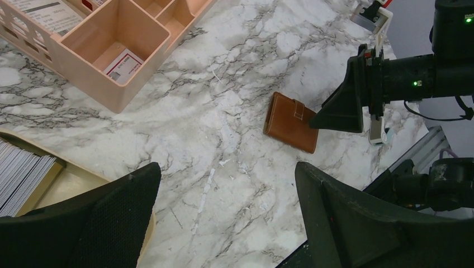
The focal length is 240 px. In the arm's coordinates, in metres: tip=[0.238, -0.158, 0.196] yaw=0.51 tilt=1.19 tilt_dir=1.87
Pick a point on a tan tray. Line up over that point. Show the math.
Tan tray: at (76, 181)
Where the gripper would land: (163, 185)
Error right in the image ~ -0.094 m
Error up in the image ~ 0.001 m
Image right, in the arm's axes = (cos(yaw), sin(yaw)) = (cos(0.51), sin(0.51)) = (0.873, 0.488)
Image up, in the arm's axes = (-sin(yaw), cos(yaw)) = (-0.488, 0.873)
Move = error right * image right + error up * image up = -0.094 * (0.873, 0.488) + 0.001 * (-0.488, 0.873) = (-0.083, -0.045) m
Target = tip + move = (0.238, -0.158) + (-0.083, -0.045) = (0.155, -0.203) m
Distance to move = sqrt((-0.083)**2 + (-0.045)**2) = 0.094 m
Lined up already (within 0.02 m)? 0.094 >= 0.02, so no
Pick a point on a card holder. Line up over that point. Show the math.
Card holder: at (288, 115)
Where the gripper would land: (163, 185)
Error right in the image ~ 0.190 m
Error up in the image ~ 0.119 m
Image right, in the arm's axes = (cos(yaw), sin(yaw)) = (cos(0.51), sin(0.51)) = (0.873, 0.488)
Image up, in the arm's axes = (-sin(yaw), cos(yaw)) = (-0.488, 0.873)
Move = error right * image right + error up * image up = 0.190 * (0.873, 0.488) + 0.119 * (-0.488, 0.873) = (0.108, 0.197) m
Target = tip + move = (0.238, -0.158) + (0.108, 0.197) = (0.346, 0.039) m
Distance to move = sqrt(0.108**2 + 0.197**2) = 0.225 m
Lined up already (within 0.02 m)? 0.225 >= 0.02, so no
